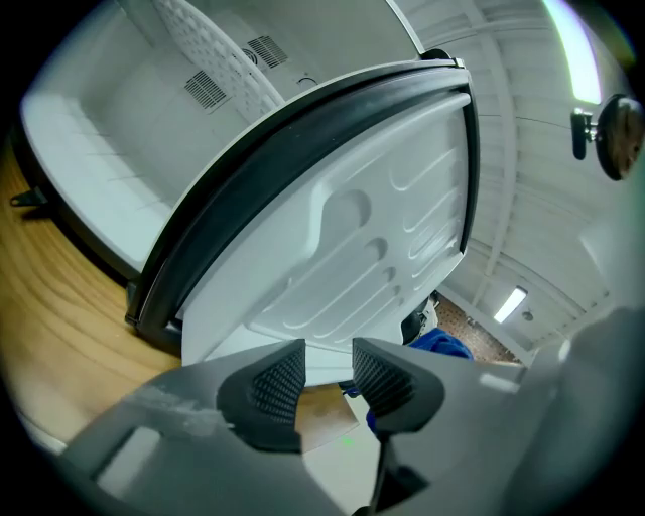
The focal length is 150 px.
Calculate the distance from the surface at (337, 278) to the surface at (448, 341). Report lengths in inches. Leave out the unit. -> 4.9
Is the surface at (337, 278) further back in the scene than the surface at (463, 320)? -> no
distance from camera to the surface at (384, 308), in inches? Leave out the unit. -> 9.9
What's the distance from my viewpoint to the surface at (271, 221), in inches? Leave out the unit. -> 3.2
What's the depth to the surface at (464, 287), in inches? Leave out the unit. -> 100.3
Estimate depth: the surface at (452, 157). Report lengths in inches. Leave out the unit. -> 5.3
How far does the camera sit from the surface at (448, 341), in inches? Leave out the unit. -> 4.3
